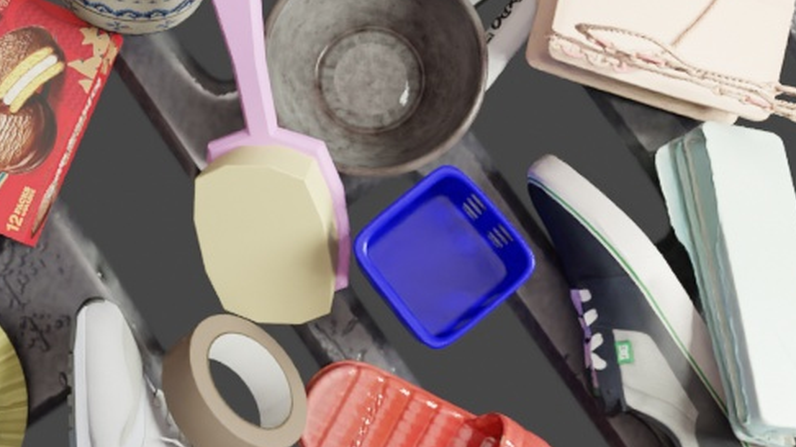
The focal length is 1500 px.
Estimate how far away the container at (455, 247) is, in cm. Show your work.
Opposite edges: (392, 310), (505, 215)
Real size ≈ 9.2 cm
Size in the image = sqrt((505 - 392)^2 + (310 - 215)^2) = 148 px
Depth = focal length * real size / size in the image = 1500 * 9.2 / 148 = 93.2 cm
